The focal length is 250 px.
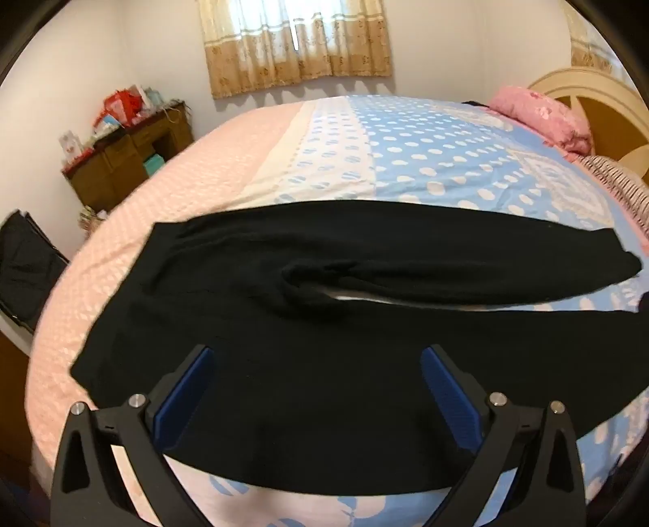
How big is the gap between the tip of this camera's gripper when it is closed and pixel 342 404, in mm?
49

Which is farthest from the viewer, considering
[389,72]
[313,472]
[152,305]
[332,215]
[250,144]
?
[389,72]

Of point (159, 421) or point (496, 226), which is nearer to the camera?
point (159, 421)

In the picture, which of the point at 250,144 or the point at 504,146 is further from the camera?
the point at 250,144

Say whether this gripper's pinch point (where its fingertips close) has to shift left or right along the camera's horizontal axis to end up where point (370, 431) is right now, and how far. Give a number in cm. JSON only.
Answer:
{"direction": "right", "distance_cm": 3.3}

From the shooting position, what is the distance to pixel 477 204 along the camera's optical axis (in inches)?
10.37

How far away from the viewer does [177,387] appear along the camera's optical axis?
0.237 feet

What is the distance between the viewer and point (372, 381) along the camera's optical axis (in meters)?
0.149

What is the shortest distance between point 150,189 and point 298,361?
2.125 feet

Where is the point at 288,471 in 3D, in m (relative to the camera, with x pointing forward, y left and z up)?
(0.116, 0.017, -0.117)

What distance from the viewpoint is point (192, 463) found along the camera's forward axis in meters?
0.121

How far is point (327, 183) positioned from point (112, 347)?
0.350 meters

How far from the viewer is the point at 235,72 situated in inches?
57.28

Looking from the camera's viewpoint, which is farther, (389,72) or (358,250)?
(389,72)

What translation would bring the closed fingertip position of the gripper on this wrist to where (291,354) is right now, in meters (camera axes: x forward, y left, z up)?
(0.041, 0.018, -0.020)

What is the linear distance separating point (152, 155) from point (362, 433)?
2.244 metres

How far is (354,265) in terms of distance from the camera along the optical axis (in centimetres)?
20.9

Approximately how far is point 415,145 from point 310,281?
1.299ft

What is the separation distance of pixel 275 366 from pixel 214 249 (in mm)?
167

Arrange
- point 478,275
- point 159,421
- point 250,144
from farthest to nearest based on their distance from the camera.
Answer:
point 250,144 > point 478,275 > point 159,421

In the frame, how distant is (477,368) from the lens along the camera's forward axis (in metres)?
0.138

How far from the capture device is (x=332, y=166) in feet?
1.276

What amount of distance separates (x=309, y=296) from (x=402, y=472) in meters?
0.142

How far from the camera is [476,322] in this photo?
16.1 cm

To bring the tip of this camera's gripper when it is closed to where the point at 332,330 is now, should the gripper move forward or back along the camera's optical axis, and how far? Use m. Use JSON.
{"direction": "forward", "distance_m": 0.049}

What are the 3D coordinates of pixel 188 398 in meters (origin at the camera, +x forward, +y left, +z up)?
(0.077, 0.049, -0.045)

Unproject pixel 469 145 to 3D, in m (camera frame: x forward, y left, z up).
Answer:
(0.400, -0.323, 0.281)
